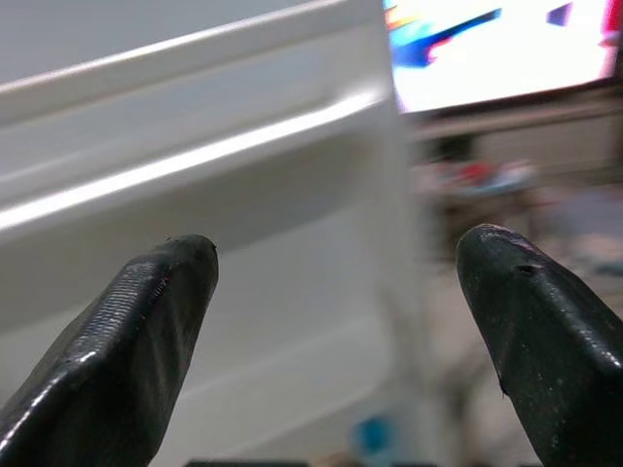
From the camera's point of view, which is nearer: pixel x=168, y=302 or pixel x=412, y=295? Reply in plain English.
Comparing pixel x=168, y=302 and pixel x=412, y=295, the smaller distance from the camera belongs to pixel x=168, y=302.
Estimate the extra distance from the camera to pixel x=160, y=82 compared with pixel x=152, y=444. (in millimeters) Roughly is fine. Reply in plain English.
The additional distance from the camera to pixel x=160, y=82, beyond pixel x=152, y=444, is 87 millimetres.
Which of pixel x=461, y=266 and pixel x=534, y=357 is at the greater distance from the camera? Reply in plain English.
As for pixel x=461, y=266 and pixel x=534, y=357, the farther away is pixel x=461, y=266.
distance from pixel x=152, y=444 to pixel x=168, y=302? (in millimeters) Roughly is fine. Reply in plain English.
A straight line from pixel x=152, y=444 to pixel x=168, y=302 would be 25 millimetres long.
What's the camera's distance to pixel x=486, y=266? (in millimeters) Roughly is fine. Reply in plain English.
The camera sees pixel x=486, y=266 at a depth of 87 millimetres.
What's the straight distance from pixel x=160, y=82 over to pixel x=486, y=266? (in millimeters) Roughly is fine. Reply in plain English.
The real-world distance between pixel x=160, y=82 and pixel x=486, y=266 is approximately 139 millimetres.
Give an estimate of the distance between pixel x=534, y=357 and pixel x=412, y=295. (in millimeters) Roughly is fine. Reply in plain English.
Straight-line distance, pixel x=534, y=357 to pixel x=412, y=295: 227 millimetres.
